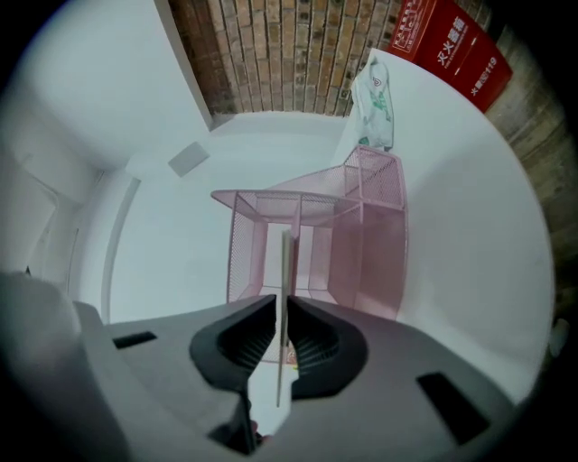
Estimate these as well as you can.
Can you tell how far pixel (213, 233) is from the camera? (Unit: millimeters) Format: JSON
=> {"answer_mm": 585}
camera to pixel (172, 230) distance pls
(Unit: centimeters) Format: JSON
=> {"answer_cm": 59.0}
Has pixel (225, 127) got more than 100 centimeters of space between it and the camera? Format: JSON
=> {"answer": false}
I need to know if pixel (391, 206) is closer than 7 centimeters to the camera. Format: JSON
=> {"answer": false}
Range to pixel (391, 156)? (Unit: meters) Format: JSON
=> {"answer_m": 0.158}
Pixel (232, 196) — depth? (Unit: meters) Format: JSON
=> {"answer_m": 0.157}
